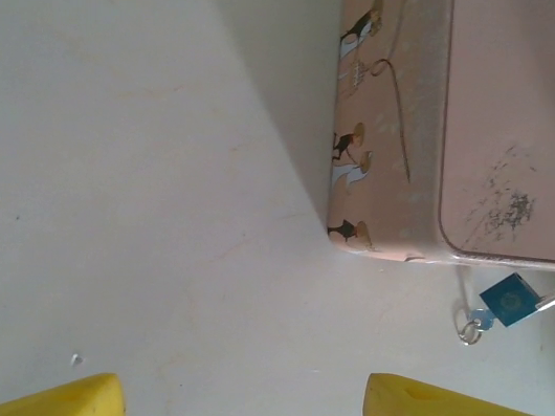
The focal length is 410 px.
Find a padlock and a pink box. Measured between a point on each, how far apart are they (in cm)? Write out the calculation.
Padlock: at (510, 300), depth ≈ 24.5 cm
Pink box: at (487, 116), depth ≈ 15.4 cm
Gap in the image plane ≈ 10.8 cm
Depth gap = 24.5 − 15.4 = 9.1 cm
Total distance = √(gap in the image plane² + depth gap²) = √(10.8² + 9.1²) = 14.1 cm
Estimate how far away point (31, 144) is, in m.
0.188
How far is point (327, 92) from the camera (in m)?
0.231
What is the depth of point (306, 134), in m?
0.227
